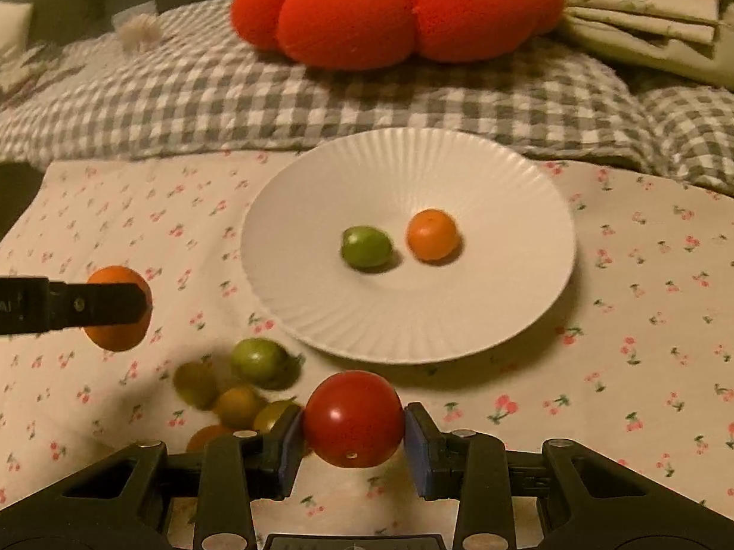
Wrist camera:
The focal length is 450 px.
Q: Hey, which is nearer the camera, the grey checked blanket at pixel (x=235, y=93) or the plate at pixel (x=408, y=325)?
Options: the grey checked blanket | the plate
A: the plate
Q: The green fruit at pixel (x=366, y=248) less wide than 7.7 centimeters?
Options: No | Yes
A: Yes
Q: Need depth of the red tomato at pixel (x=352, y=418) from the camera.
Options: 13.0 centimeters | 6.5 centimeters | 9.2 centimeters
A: 13.0 centimeters
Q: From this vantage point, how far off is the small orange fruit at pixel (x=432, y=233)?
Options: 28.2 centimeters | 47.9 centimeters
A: 28.2 centimeters
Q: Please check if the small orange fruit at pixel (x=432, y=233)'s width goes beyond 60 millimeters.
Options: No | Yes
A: No
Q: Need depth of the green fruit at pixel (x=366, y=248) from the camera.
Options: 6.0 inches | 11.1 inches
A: 11.1 inches
